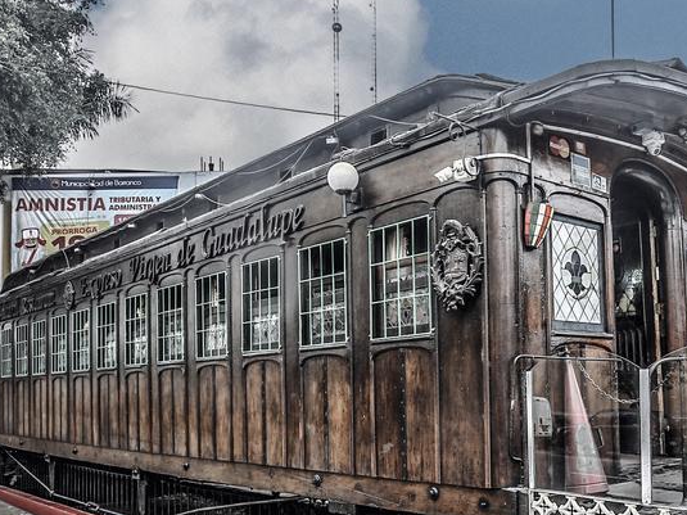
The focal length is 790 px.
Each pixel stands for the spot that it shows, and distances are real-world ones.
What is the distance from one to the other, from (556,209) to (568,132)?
53 cm

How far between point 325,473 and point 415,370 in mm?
1341

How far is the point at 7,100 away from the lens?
15.1 m

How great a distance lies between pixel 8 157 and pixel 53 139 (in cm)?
92

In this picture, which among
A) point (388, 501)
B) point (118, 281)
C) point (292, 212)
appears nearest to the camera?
point (388, 501)

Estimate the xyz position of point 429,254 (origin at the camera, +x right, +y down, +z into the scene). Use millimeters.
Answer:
(587, -8, 5175)

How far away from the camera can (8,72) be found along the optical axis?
1447 centimetres

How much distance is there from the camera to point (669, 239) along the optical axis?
19.9ft

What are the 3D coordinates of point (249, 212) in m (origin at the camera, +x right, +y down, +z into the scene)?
(-0.80, -0.38, 7.44)

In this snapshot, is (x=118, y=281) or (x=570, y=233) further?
(x=118, y=281)

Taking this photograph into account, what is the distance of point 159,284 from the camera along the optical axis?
910cm

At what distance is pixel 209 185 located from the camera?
9.30 metres

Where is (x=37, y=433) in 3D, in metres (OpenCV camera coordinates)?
(-4.65, 2.79, 12.88)

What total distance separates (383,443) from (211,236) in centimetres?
346

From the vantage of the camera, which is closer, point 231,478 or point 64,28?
point 231,478

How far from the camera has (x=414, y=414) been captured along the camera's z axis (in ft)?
16.9

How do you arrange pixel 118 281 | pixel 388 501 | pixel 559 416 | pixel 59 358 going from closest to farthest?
pixel 559 416 < pixel 388 501 < pixel 118 281 < pixel 59 358

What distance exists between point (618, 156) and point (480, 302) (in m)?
1.76

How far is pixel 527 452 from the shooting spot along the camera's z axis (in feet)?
13.6

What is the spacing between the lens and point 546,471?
421cm

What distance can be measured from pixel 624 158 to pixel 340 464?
121 inches

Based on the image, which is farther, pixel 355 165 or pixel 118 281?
pixel 118 281

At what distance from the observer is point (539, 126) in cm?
494
